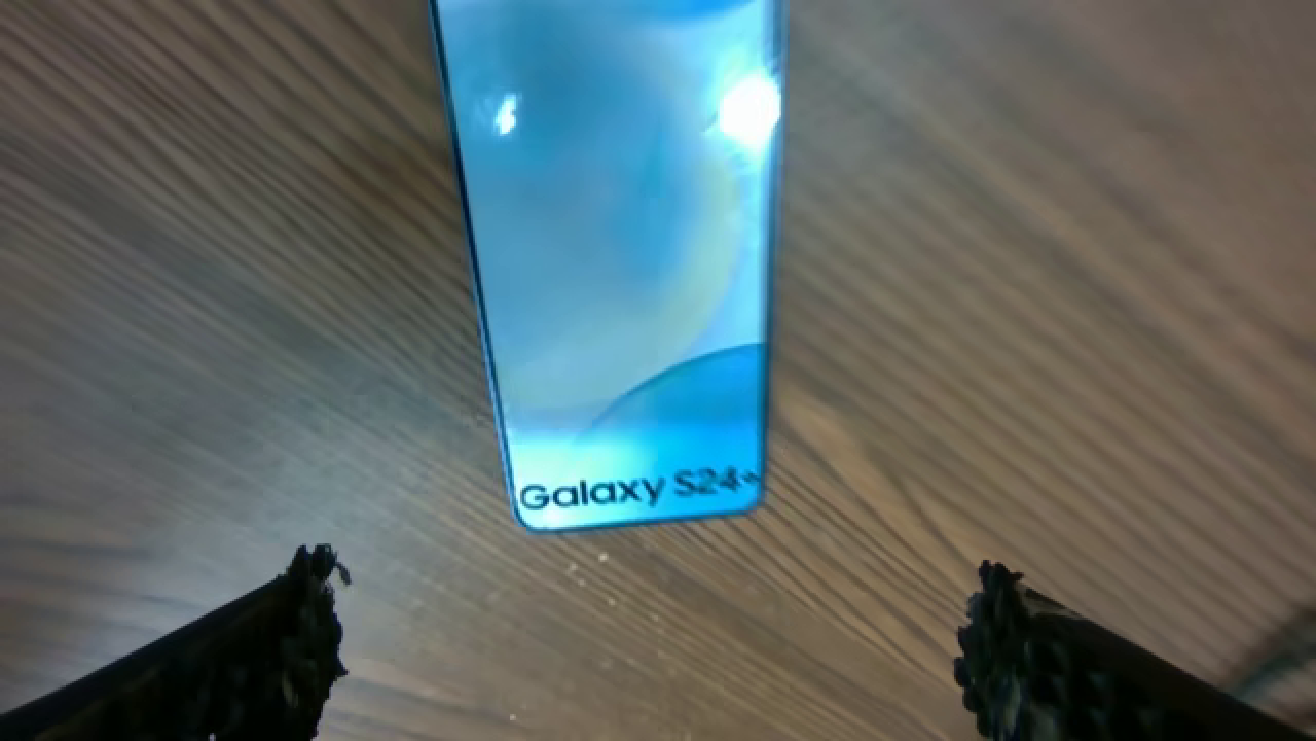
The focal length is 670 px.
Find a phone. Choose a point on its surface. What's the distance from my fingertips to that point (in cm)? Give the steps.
Where the fingertips would meet: at (653, 608), depth ≈ 9.5 cm
Phone: at (613, 93), depth ≈ 15.0 cm
Ahead = object depth − fingertip depth = 15.0 − 9.5 = 5.5 cm
Right of the fingertips ≈ -0.9 cm
Down from the fingertips ≈ -9.6 cm
Distance = √(ahead² + right² + down²) = √(5.5² + (-0.9)² + (-9.6)²) = 11.1 cm
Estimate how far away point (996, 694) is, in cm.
9.0
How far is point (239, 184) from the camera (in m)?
0.158
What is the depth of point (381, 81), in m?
0.152
